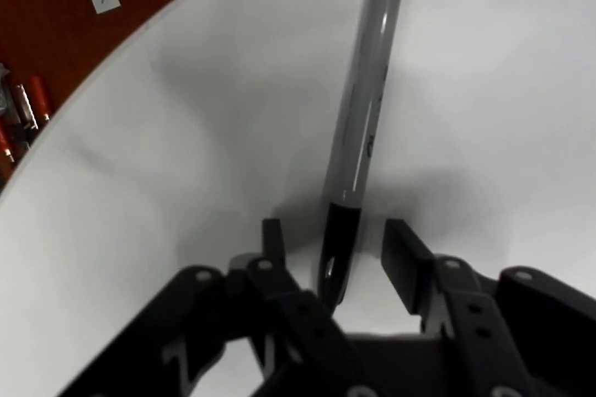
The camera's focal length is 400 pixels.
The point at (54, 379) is 0.000 m above the work surface.
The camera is 0.158 m above the work surface.
